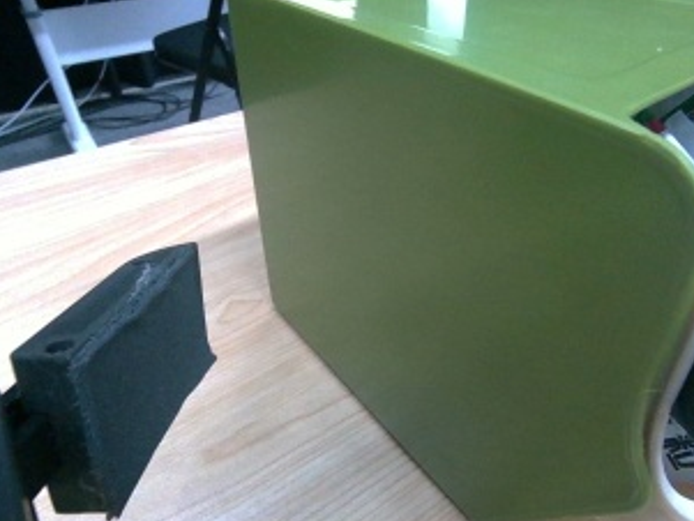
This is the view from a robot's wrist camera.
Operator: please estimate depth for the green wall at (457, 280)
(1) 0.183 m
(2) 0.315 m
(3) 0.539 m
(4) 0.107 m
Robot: 4
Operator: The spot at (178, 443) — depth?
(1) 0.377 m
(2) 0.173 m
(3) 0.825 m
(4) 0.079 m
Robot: 2
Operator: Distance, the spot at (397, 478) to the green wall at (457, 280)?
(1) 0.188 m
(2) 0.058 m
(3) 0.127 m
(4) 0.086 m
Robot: 4
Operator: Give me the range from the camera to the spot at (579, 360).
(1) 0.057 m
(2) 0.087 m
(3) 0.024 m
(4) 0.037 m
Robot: 2
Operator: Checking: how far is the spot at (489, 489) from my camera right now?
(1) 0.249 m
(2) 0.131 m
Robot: 2
